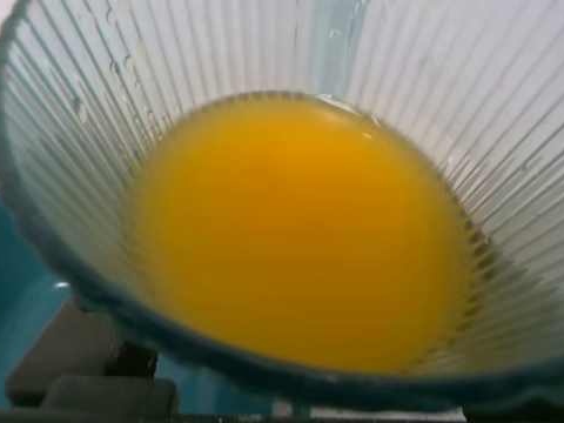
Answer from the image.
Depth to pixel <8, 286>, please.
About 0.252 metres from the camera.
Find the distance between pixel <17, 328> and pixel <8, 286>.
My estimate is 0.030 metres.
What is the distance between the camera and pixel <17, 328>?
Pixel <17, 328> sits about 0.252 metres away.
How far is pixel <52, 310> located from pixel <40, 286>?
approx 0.020 metres
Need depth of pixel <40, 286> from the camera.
0.267 metres, roughly.
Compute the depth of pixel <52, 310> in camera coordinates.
Somewhere near 0.264 metres.
